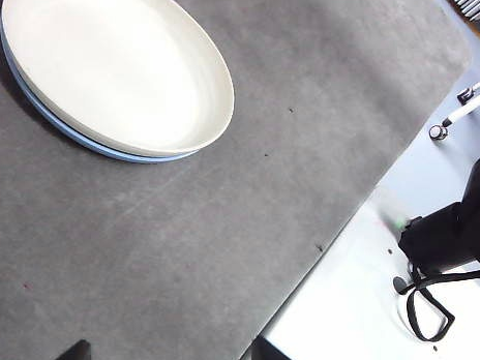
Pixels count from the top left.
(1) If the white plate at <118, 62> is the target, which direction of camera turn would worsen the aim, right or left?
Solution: right
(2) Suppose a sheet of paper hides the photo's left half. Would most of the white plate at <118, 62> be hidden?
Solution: yes
